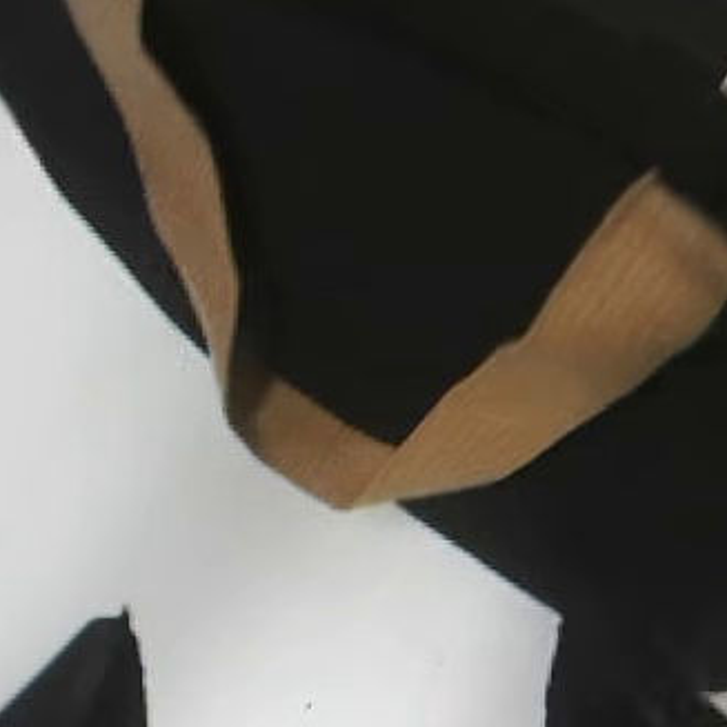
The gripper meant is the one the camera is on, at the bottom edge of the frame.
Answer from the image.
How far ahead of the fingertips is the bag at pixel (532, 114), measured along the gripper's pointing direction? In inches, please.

3.8

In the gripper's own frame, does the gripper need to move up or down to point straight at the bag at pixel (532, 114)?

up

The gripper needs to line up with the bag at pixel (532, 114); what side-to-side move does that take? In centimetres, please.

3.4 right

